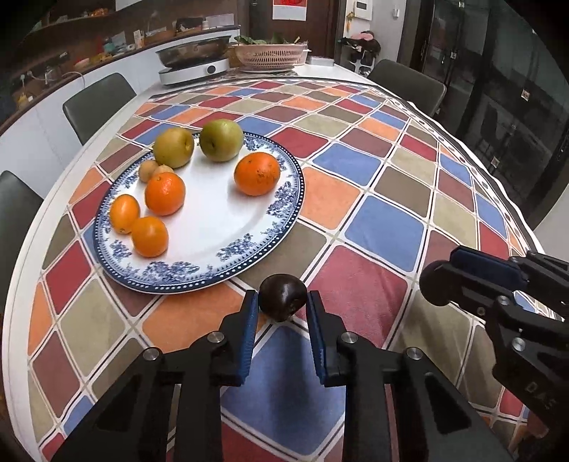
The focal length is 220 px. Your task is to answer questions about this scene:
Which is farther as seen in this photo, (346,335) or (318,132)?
(318,132)

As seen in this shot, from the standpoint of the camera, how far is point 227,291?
0.147 m

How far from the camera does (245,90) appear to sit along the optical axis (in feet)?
1.373

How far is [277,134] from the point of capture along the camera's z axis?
27.6 centimetres

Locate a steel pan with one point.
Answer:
(192, 53)

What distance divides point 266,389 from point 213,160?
219mm

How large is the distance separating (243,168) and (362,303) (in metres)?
0.142

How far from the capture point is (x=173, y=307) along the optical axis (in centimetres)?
13.7

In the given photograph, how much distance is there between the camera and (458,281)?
0.288 ft

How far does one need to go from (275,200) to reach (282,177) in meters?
0.032

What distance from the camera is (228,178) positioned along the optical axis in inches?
8.31

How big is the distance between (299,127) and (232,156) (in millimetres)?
133

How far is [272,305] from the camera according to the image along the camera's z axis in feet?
0.384

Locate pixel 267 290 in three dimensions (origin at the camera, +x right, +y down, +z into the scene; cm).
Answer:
(-0.8, 2.7, 12.0)

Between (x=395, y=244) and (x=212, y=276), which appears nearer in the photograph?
(x=212, y=276)

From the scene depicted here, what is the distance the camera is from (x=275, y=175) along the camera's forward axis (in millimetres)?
181

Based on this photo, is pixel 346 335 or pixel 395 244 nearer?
pixel 346 335

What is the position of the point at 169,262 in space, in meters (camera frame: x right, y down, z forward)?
(-0.084, 0.016, 0.148)
